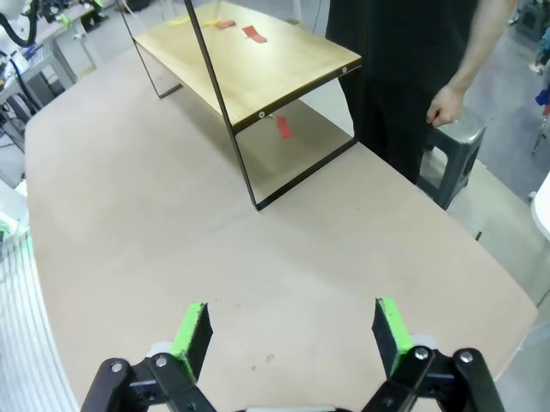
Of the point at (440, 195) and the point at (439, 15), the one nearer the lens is the point at (439, 15).
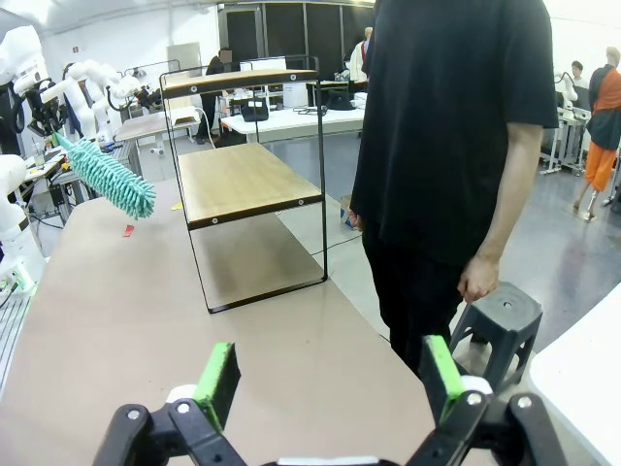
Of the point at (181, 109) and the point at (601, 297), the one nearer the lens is the point at (601, 297).
